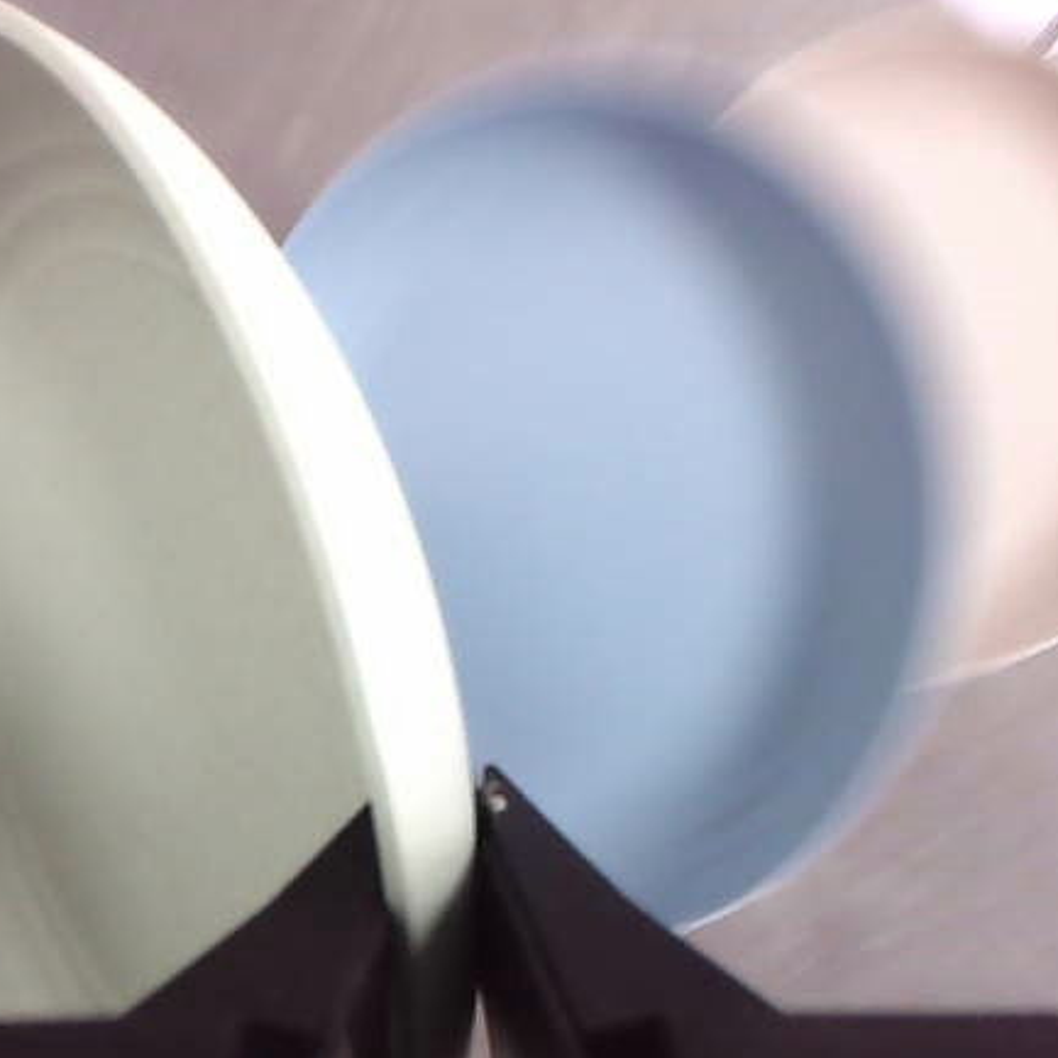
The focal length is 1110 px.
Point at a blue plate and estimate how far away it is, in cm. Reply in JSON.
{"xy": [634, 372], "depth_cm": 26.8}
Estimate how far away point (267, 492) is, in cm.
14.7
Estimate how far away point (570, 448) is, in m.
0.28
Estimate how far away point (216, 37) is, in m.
0.52
